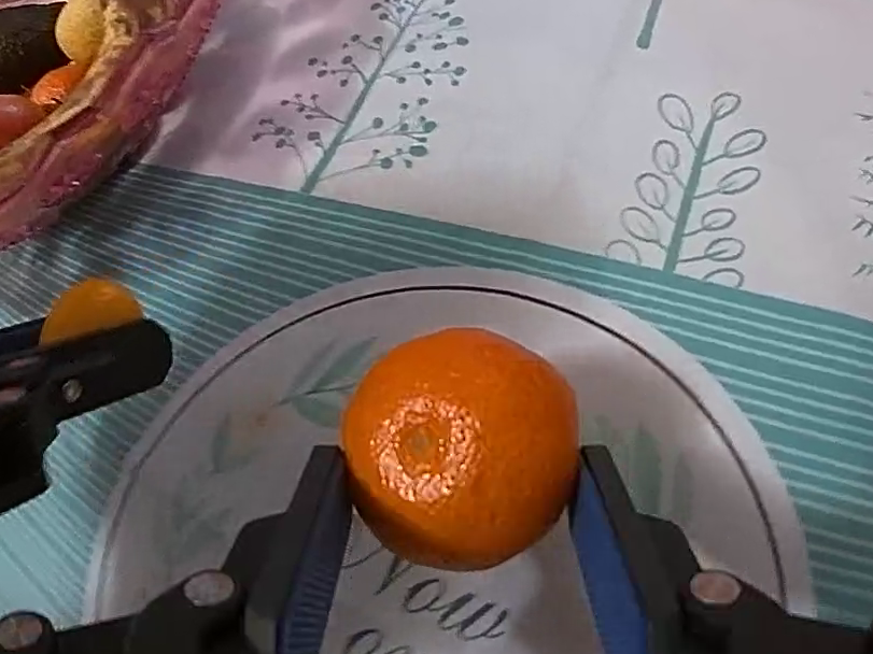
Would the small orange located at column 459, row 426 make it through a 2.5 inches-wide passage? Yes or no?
yes
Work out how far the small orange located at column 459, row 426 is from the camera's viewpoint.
~4.3 inches
